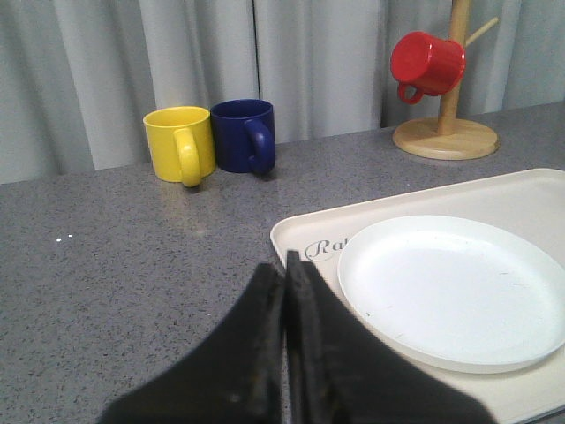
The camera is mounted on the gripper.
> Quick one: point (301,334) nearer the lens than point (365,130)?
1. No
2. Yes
2
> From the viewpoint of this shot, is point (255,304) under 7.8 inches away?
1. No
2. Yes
2
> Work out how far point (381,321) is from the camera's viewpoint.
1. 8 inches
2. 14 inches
2
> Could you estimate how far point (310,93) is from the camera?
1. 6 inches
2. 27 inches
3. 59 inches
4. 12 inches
2
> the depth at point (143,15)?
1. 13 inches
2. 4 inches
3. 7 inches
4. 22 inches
4
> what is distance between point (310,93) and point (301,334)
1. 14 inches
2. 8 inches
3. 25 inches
3
